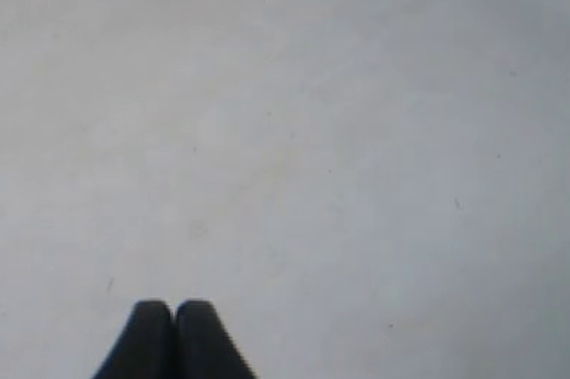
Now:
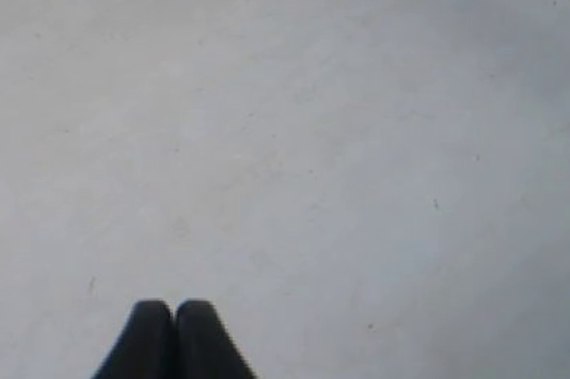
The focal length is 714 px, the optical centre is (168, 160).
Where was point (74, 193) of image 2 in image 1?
[91, 194]
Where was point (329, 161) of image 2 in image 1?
[346, 162]
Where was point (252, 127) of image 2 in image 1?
[268, 127]
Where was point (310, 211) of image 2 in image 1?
[327, 212]
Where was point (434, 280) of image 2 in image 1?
[452, 282]
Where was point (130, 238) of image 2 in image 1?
[146, 239]
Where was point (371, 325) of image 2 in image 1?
[388, 328]
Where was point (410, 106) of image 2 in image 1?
[429, 106]
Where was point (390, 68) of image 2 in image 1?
[408, 68]
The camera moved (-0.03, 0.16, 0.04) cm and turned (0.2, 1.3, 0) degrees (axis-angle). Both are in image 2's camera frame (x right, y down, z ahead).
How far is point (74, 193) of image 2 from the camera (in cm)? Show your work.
Match in image 1: (91, 194)
Lens distortion: small
With the camera's turn undone = (91, 194) rotated by (-0.2, -1.3, 0) degrees = (75, 197)
Disparity in y = 197 - 193 = 4 px, too small to triangulate
Depth by eye ≈ 36.6 cm
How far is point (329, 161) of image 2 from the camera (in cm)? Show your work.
Match in image 1: (346, 162)
Lens distortion: small
With the camera's turn undone = (346, 162) rotated by (-0.2, -1.3, 0) degrees = (329, 164)
Disparity in y = 164 - 161 = 3 px, too small to triangulate
Depth by eye ≈ 37.8 cm
